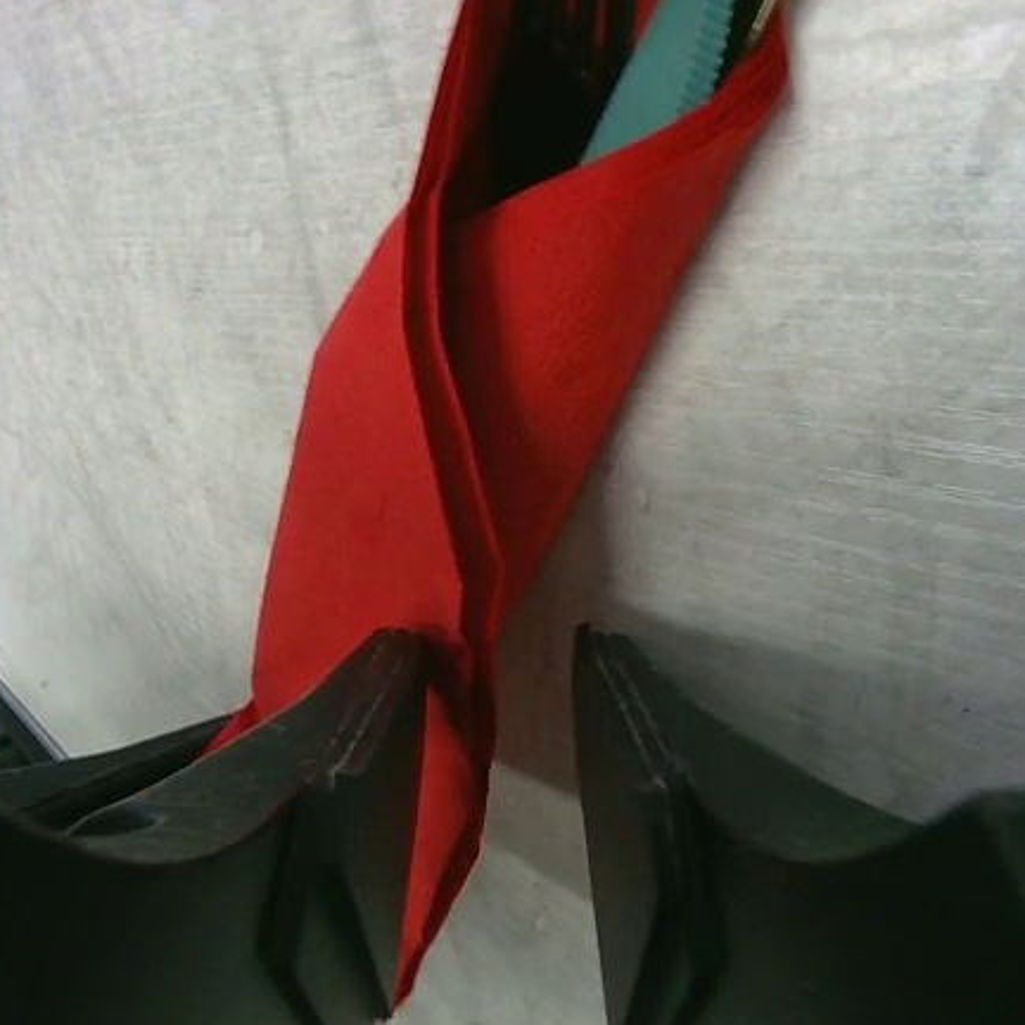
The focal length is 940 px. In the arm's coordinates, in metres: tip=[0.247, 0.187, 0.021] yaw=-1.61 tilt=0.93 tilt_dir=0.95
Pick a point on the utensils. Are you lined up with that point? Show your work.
Utensils: at (565, 51)
Spot straight below the gripper: (482, 636)
Gap right in the picture ≈ 0.000 m
Gap up in the picture ≈ 0.084 m
Picture right, in the arm's axes = (cos(yaw), sin(yaw)) = (cos(-1.61), sin(-1.61)) = (-0.039, -0.999)
Picture up, in the arm's axes = (-sin(yaw), cos(yaw)) = (0.999, -0.039)
Move = gap right × picture right + gap up × picture up = 0.000 × (-0.039, -0.999) + 0.084 × (0.999, -0.039) = (0.084, -0.003) m
New position = tip + move = (0.247, 0.187) + (0.084, -0.003) = (0.331, 0.184) m
Distance to move = √(0.084² + (-0.003)²) = 0.084 m
Lined up (within 0.02 m)? 0.084 ≥ 0.02, so no
